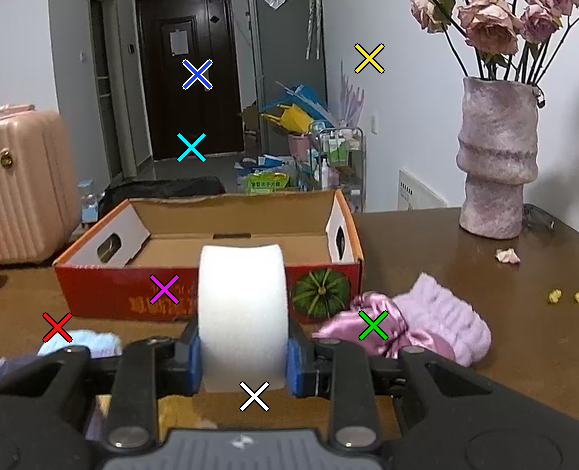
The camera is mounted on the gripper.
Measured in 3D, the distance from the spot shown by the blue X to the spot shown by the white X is 4716 mm.
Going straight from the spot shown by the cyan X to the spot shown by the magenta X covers 4632 mm.
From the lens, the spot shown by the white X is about 299 mm away.
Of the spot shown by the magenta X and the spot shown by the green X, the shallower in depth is the spot shown by the green X.
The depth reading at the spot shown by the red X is 380 mm.
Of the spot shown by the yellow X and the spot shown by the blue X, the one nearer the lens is the spot shown by the yellow X.
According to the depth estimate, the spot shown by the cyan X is 4718 mm from the camera.
